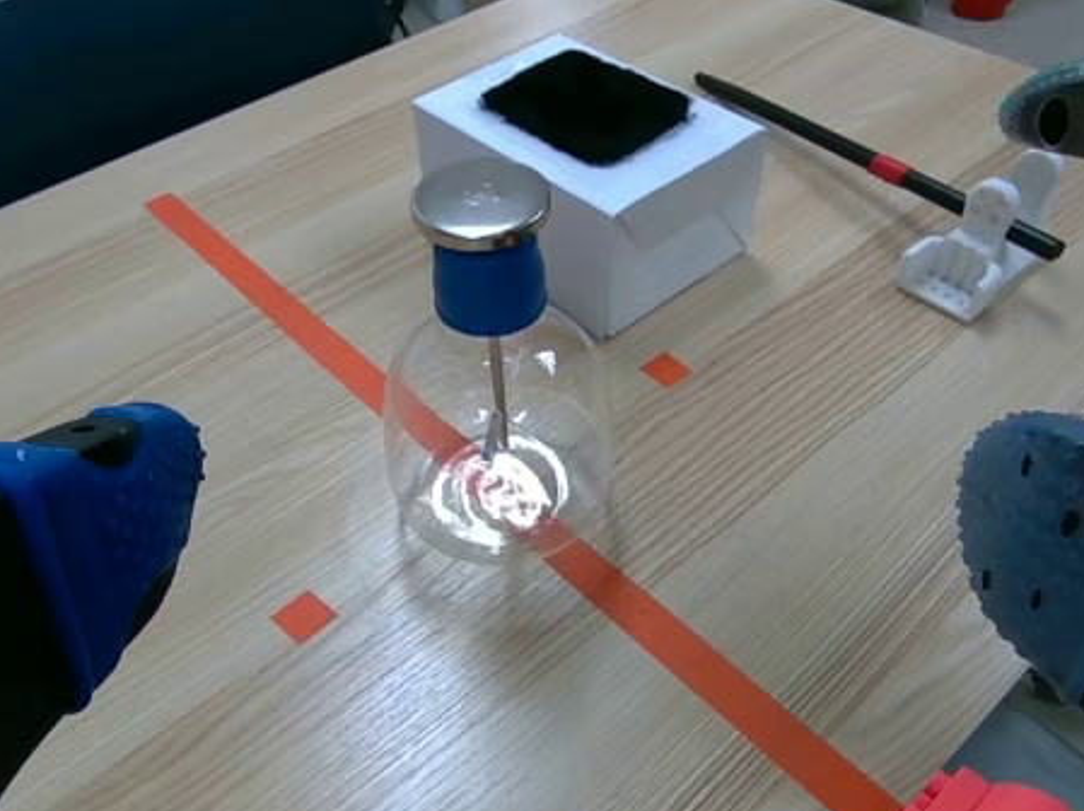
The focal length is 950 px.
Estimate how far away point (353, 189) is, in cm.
60.1
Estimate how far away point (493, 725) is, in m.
0.35
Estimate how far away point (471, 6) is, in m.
2.31
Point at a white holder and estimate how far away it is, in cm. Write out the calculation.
Location: (959, 271)
Edges: (927, 301), (1059, 178)
Size in pixels = √((1059 − 927)² + (301 − 178)²) = 180 px
True size ≈ 9.3 cm
Distance from the camera = focal length × true size ÷ size in pixels = 950 × 9.3 ÷ 180 = 49.1 cm
